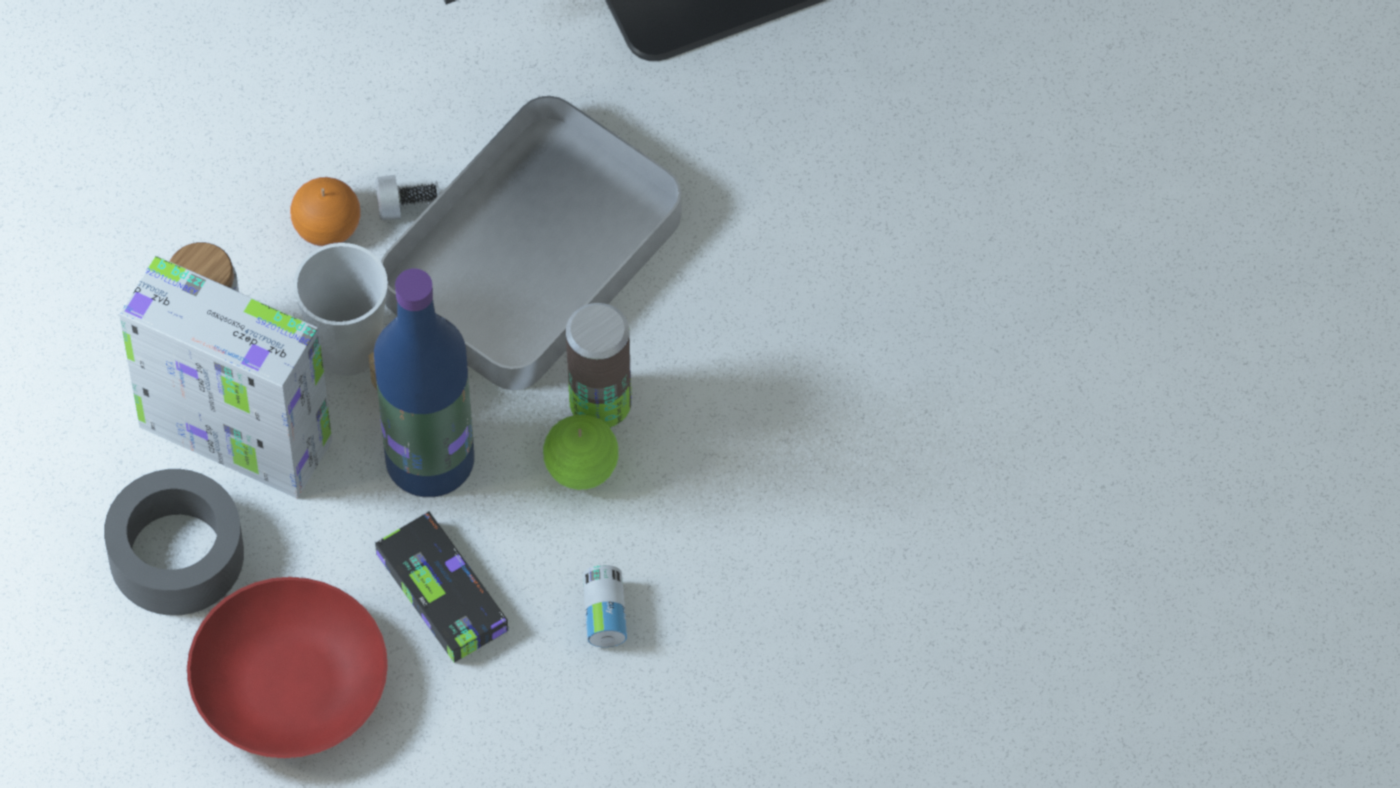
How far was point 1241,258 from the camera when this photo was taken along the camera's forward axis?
213.61 inches

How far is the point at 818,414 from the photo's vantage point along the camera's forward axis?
5.356m

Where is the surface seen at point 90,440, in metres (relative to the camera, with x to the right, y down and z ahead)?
(-0.517, 0.039, 5.348)

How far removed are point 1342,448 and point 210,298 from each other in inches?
38.09

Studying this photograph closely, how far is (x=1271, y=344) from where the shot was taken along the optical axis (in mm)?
5386

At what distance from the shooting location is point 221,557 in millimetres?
5241

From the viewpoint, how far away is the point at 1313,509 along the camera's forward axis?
5311 mm

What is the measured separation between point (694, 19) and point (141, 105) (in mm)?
490

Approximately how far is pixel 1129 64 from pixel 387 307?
0.688m

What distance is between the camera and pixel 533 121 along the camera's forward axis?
18.006 ft

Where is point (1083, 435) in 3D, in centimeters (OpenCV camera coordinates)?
(32.5, 3.5, 534.5)

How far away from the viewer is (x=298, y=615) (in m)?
5.256

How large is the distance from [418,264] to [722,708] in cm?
49.6

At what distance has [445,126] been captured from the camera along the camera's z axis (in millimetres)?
5492

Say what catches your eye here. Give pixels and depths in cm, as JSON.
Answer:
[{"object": "bolt", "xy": [397, 195], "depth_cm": 541.8}]
